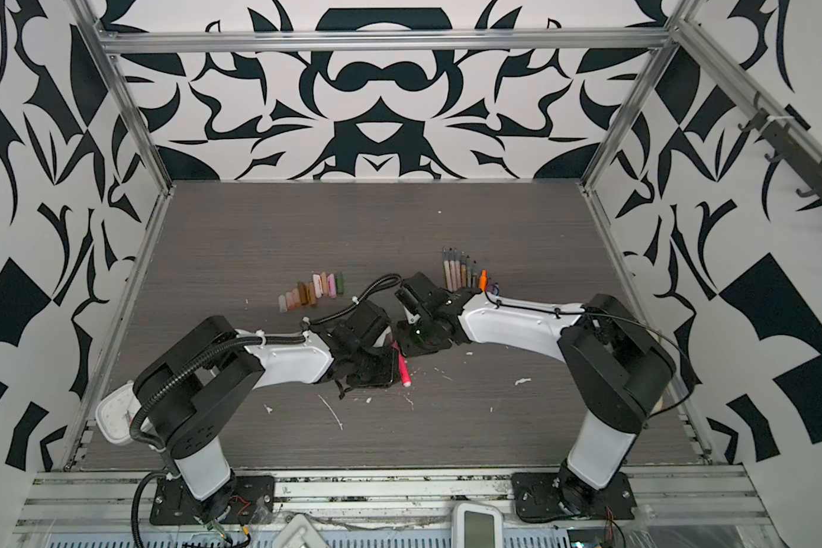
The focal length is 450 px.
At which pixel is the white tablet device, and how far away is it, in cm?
(478, 529), 68.8 cm
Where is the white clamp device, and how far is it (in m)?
(298, 538), 0.699 m
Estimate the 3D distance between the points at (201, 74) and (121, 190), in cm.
33.6
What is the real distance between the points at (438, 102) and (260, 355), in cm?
79.9
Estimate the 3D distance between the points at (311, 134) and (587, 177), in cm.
77.2
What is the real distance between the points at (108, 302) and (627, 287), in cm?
121.6
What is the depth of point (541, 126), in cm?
114.9
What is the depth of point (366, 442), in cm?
80.9
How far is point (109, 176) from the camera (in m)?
1.021
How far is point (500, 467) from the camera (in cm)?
78.6
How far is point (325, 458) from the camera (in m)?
0.800
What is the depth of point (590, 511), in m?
0.667
